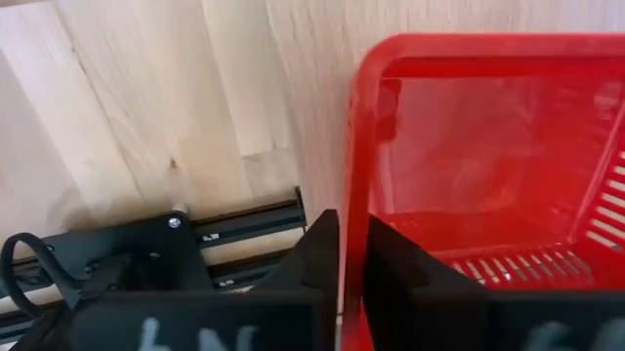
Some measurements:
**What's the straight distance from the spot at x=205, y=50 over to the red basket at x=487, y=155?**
23.2 centimetres.

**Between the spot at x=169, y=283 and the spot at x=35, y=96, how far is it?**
18.7 centimetres.

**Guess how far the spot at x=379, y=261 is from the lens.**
7.6 centimetres.

